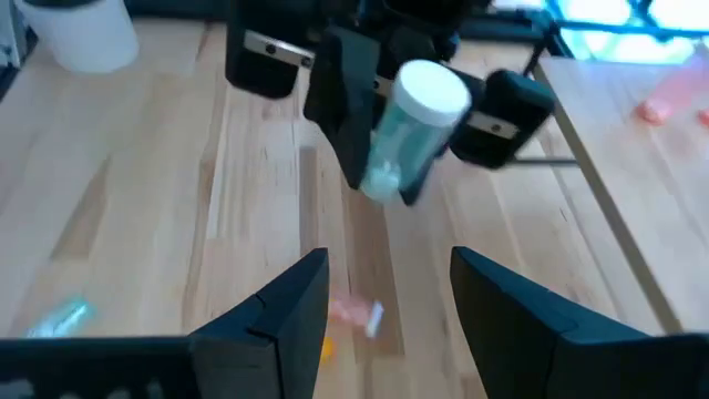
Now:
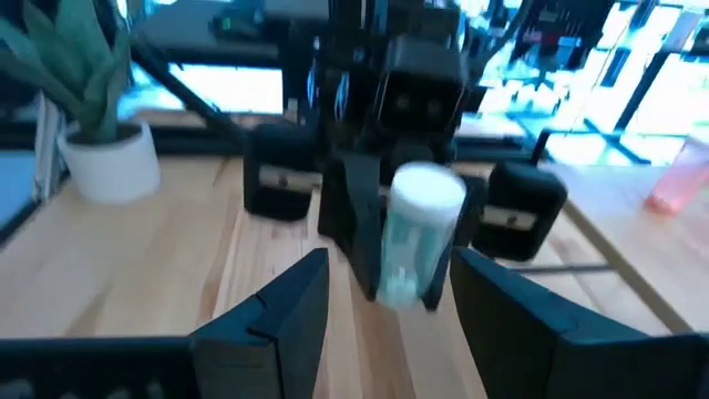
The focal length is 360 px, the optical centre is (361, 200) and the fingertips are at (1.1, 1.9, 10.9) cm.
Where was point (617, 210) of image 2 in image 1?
[604, 117]
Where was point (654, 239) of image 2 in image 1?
[629, 150]
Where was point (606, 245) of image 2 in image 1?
[582, 154]
